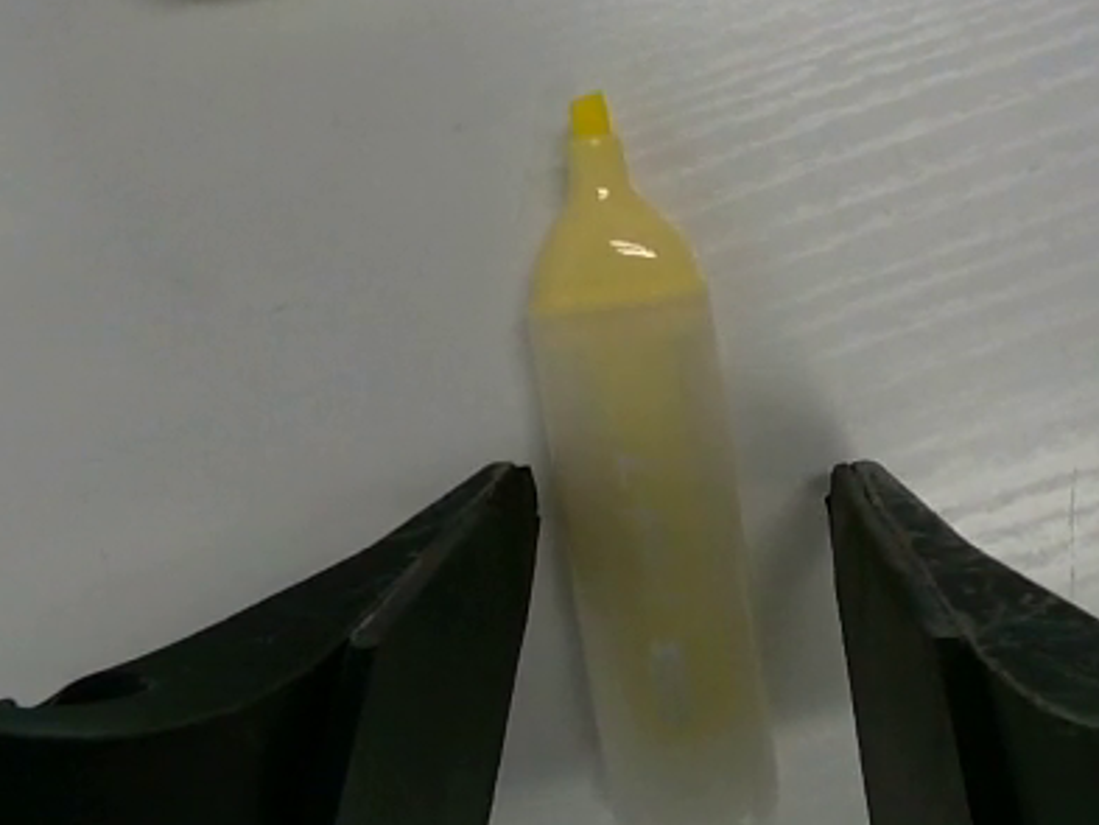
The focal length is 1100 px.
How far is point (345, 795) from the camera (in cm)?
8.1
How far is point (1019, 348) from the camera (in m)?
0.15
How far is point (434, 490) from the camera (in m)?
0.15
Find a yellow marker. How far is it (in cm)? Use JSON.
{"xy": [625, 325], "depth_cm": 14.5}
